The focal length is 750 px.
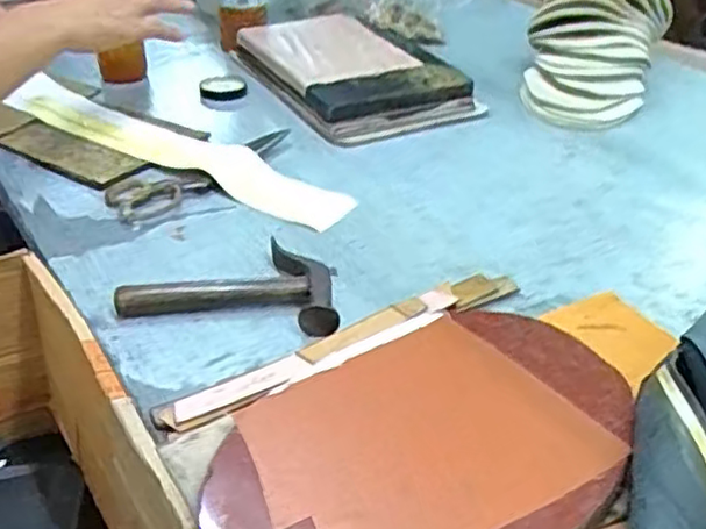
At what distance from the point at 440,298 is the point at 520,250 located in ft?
0.430

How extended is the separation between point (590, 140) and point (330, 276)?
1.476 ft

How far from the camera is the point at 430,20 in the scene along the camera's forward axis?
1258mm

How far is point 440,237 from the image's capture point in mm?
728

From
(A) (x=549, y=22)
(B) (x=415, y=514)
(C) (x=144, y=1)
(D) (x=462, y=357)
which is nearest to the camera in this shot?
(B) (x=415, y=514)

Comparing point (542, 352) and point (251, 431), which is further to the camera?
point (542, 352)

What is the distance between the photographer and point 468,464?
0.445 metres

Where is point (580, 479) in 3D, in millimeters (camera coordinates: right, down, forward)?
(137, 129, 438)

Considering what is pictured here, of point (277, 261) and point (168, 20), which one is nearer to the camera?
point (277, 261)

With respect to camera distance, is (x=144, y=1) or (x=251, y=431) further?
(x=144, y=1)

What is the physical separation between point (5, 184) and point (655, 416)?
2.135ft

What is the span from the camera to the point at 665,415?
43.7 centimetres

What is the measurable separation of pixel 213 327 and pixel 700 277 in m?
0.438

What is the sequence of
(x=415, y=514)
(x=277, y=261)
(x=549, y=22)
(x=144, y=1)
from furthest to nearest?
1. (x=549, y=22)
2. (x=144, y=1)
3. (x=277, y=261)
4. (x=415, y=514)

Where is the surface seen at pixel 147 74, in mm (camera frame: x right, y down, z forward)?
(-270, -244, 1024)

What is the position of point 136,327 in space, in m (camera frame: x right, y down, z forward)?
(-0.169, 0.051, 0.586)

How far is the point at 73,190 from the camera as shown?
764 mm

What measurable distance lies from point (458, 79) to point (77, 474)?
2.117ft

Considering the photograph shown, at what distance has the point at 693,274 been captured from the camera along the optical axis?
68.9 centimetres

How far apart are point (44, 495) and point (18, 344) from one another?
139mm

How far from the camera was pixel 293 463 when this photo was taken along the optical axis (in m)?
0.438

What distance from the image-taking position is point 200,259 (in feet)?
2.255

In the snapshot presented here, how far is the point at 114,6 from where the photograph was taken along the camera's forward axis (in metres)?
0.858
